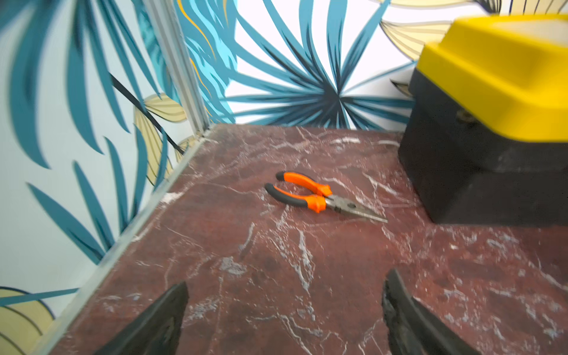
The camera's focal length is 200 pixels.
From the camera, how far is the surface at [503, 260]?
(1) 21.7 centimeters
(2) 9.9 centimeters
1
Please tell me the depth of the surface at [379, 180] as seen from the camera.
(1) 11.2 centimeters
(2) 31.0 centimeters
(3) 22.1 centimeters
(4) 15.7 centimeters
2
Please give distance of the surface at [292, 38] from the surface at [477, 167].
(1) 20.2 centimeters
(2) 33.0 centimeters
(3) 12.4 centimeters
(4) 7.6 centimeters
2
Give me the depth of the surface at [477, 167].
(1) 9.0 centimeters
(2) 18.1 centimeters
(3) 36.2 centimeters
2
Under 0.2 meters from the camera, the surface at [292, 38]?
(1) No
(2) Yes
1
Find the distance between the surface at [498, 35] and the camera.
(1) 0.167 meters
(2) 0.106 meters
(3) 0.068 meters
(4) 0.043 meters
1
